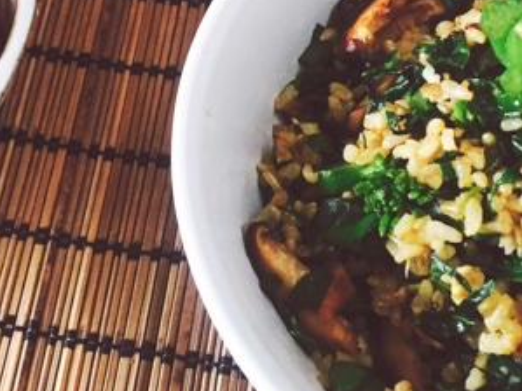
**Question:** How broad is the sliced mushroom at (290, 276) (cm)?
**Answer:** 1.6 cm

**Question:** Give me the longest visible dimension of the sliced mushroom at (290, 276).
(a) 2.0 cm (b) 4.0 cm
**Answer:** (b) 4.0 cm

